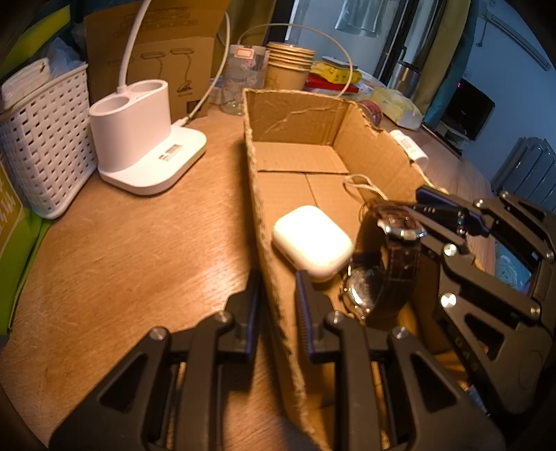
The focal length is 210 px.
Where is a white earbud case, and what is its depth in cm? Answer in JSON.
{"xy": [312, 240], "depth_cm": 13.2}
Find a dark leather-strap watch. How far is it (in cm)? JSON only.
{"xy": [389, 257], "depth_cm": 9.1}
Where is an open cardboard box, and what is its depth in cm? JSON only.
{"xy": [295, 114], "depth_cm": 21.2}
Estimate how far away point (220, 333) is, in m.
0.071
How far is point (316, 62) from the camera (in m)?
0.395
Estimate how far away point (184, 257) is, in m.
0.135
